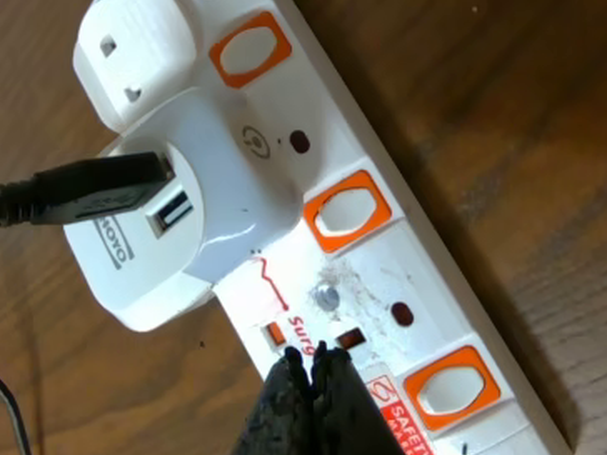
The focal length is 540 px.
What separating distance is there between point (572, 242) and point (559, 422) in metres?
0.052

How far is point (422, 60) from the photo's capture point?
0.154m

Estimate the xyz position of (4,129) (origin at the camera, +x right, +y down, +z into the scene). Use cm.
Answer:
(-14.0, -4.6, 24.8)

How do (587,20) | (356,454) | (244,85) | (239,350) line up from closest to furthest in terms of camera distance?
(356,454) < (587,20) < (244,85) < (239,350)

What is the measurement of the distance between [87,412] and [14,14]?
0.184 metres

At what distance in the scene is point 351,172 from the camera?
149 millimetres

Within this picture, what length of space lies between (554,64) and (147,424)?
207 mm

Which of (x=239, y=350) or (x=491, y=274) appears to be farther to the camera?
(x=239, y=350)

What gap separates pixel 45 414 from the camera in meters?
0.268

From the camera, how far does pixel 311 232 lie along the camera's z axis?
15.2 cm

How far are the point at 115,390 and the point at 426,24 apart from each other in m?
0.197

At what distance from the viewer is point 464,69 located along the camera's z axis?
0.489 ft

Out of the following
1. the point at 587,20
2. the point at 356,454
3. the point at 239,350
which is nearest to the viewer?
the point at 356,454

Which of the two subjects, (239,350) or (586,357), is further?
(239,350)

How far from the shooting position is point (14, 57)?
0.774 ft

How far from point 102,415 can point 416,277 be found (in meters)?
0.175

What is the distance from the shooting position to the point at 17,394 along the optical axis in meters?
0.277

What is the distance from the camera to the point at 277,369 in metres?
0.093

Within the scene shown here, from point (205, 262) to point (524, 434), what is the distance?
9.1cm

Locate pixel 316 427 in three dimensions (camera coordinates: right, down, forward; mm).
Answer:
(2, 27, 74)

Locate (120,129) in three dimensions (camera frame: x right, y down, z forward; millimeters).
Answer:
(-59, -32, 172)

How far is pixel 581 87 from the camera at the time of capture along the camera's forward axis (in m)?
0.137

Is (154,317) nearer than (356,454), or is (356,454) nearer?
(356,454)
